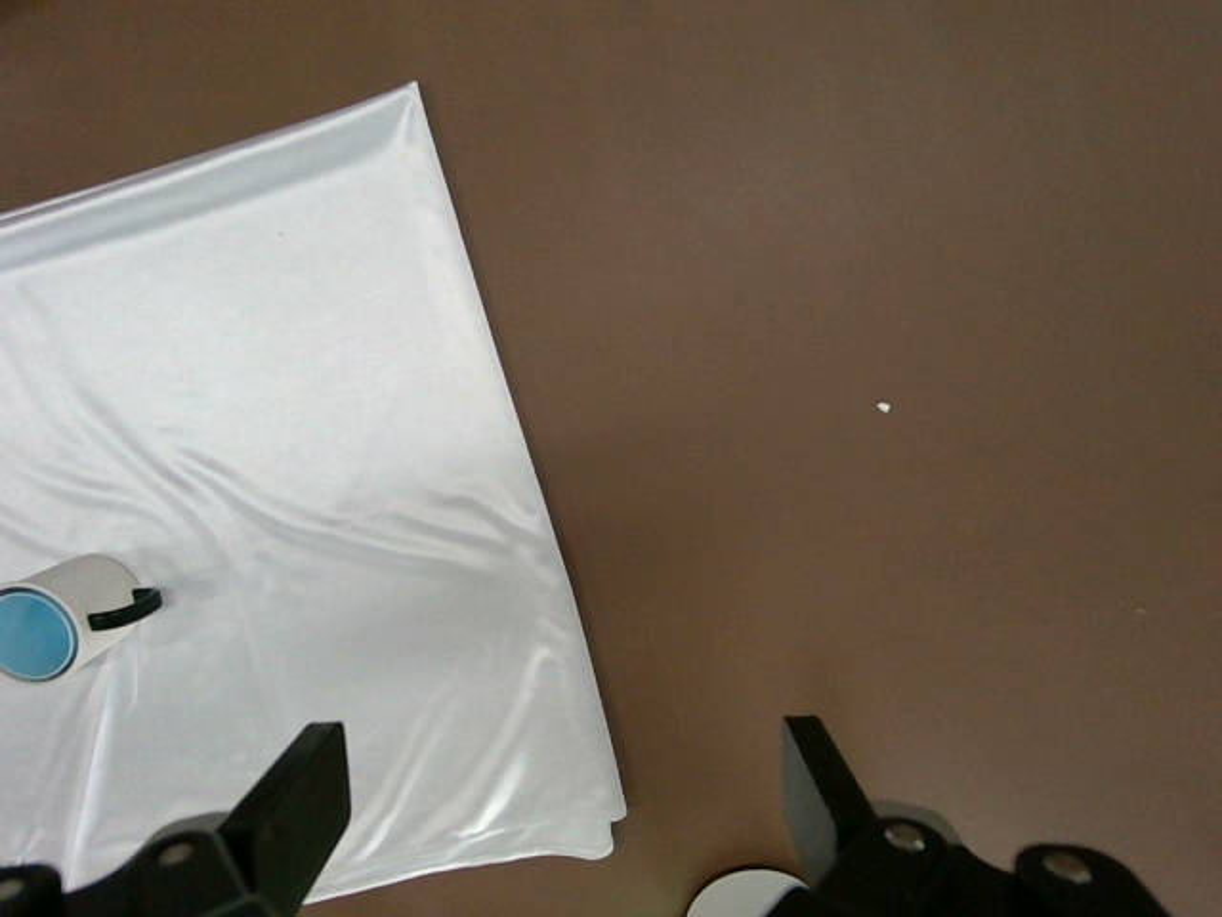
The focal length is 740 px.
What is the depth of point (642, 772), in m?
0.702
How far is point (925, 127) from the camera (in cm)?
57.6
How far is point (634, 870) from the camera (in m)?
0.725
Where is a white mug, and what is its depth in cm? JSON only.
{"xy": [73, 610], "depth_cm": 59.9}
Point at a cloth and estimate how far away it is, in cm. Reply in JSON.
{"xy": [256, 409], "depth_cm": 64.8}
